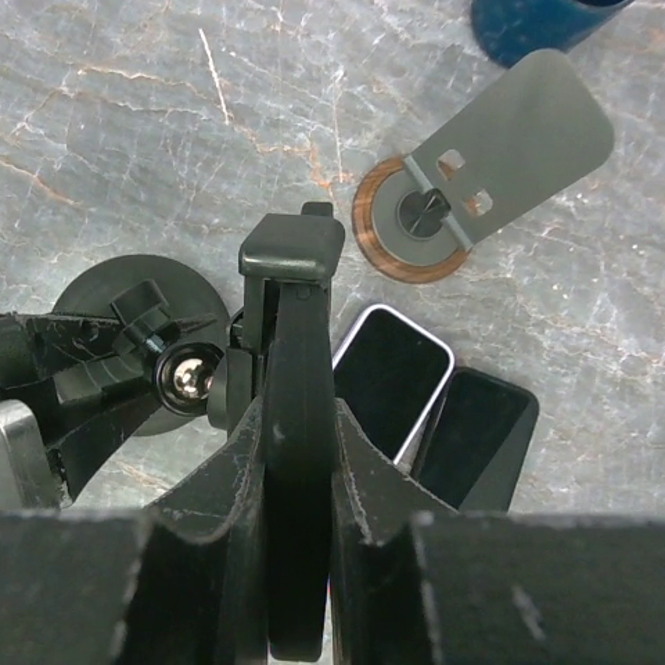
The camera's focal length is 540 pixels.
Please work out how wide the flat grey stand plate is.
9.0 centimetres
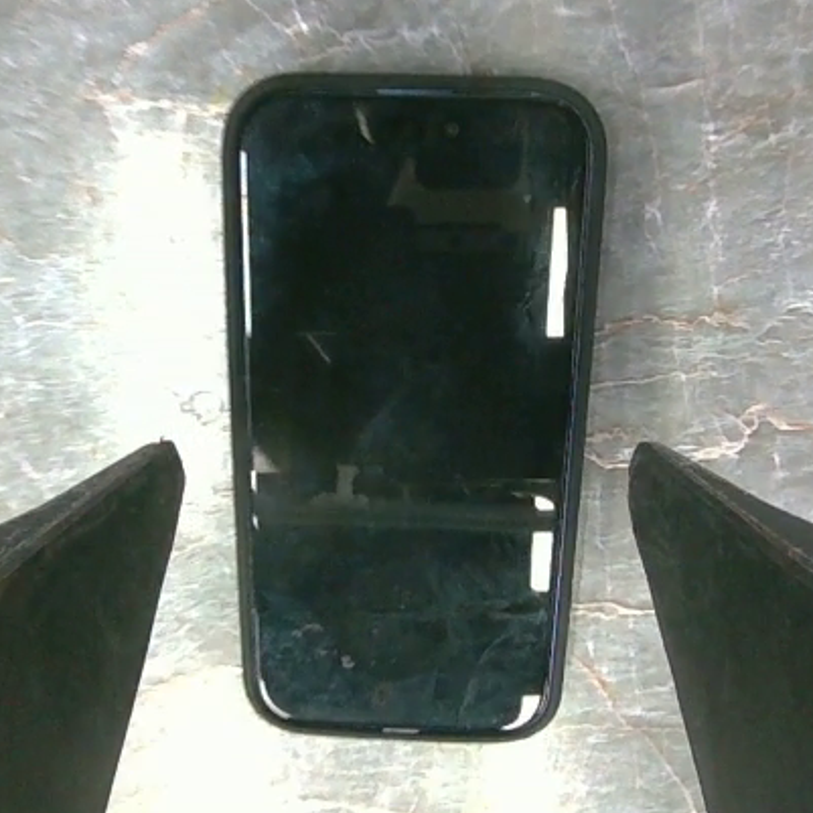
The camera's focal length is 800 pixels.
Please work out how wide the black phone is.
7.5 centimetres
